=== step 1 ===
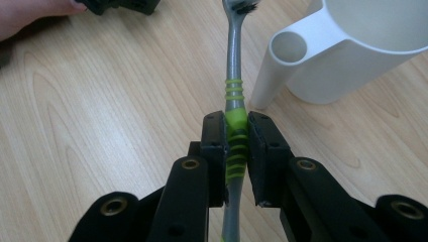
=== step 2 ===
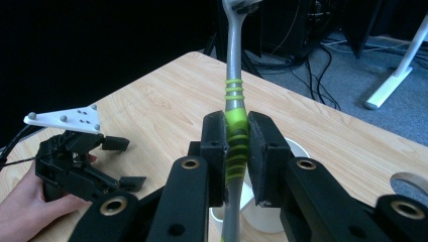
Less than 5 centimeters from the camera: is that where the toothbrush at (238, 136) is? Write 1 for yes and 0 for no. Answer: 0
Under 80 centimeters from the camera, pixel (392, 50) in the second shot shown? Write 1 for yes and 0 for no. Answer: 0
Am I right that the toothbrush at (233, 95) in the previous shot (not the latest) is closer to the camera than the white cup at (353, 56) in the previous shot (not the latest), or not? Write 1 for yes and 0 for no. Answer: 1
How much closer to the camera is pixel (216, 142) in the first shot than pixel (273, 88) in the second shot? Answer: 38.7 centimeters
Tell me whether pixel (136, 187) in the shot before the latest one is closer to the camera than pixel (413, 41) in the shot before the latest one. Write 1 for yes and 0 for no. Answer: 0
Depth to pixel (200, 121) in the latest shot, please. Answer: 41.9 centimeters
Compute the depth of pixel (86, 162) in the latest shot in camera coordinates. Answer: 28.1 centimeters
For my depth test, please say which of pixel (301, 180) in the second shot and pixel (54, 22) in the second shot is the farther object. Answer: pixel (54, 22) in the second shot
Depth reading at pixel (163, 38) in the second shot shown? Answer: 115.4 centimeters
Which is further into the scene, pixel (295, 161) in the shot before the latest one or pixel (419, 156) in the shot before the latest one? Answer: pixel (419, 156) in the shot before the latest one
